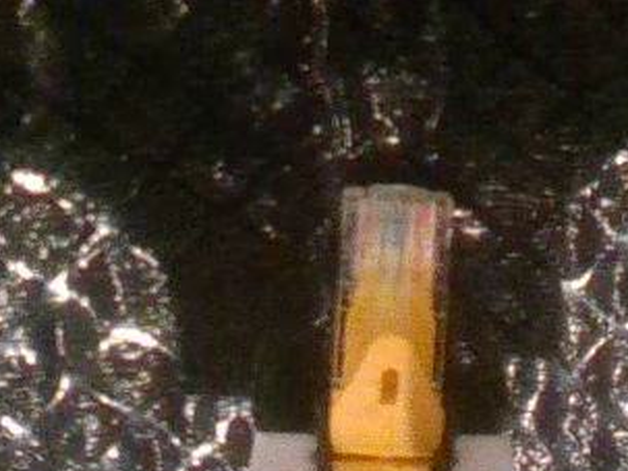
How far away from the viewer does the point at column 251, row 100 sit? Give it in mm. Maybe 123 millimeters.
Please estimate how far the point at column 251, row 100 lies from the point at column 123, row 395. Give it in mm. approx 39 millimeters
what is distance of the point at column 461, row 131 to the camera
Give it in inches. 4.9 inches from the camera.
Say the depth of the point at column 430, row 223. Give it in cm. About 12.6 centimeters from the camera.
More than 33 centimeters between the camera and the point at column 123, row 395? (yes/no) No
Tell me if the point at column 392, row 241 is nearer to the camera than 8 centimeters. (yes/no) No
